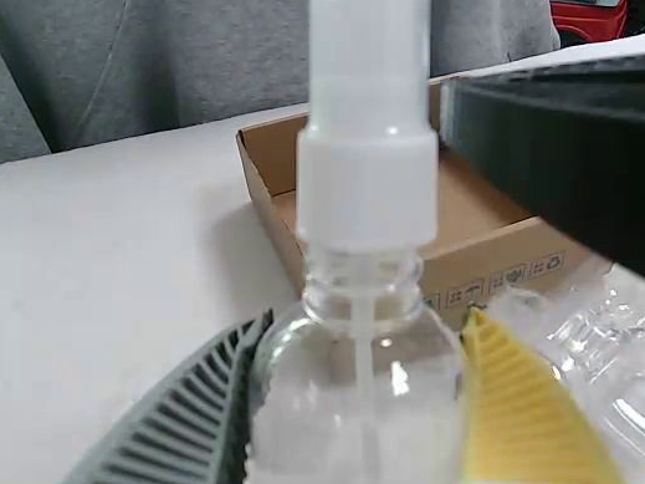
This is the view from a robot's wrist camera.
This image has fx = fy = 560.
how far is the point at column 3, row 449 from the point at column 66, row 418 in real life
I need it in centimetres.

2.6

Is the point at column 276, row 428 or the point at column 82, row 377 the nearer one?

point at column 276, row 428

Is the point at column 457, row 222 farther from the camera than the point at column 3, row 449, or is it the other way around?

point at column 457, row 222

